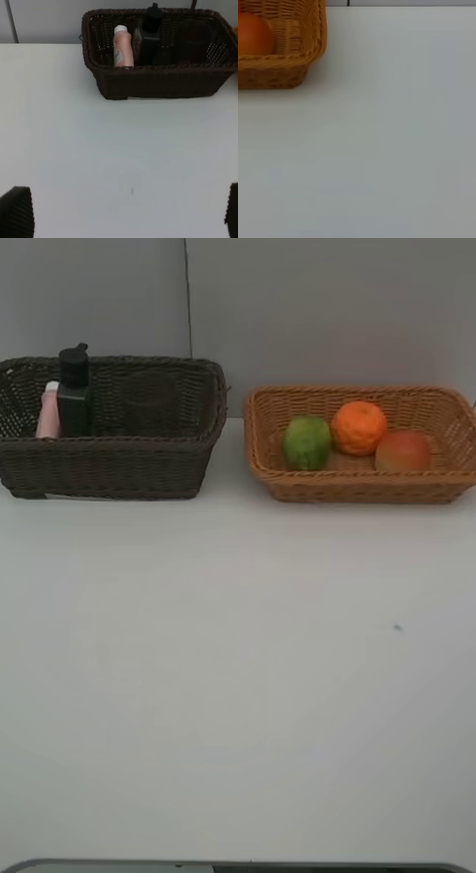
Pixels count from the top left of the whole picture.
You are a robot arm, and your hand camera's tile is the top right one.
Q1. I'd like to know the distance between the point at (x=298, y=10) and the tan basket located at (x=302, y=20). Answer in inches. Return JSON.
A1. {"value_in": 0.7}

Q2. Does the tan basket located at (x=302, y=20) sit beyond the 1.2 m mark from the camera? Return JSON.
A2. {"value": false}

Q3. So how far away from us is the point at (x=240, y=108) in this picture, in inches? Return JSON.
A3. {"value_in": 20.0}

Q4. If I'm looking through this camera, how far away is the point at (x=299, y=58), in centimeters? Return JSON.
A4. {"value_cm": 47.6}

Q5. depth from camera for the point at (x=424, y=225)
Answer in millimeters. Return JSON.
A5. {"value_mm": 419}

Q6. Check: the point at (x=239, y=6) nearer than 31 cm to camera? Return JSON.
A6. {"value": false}

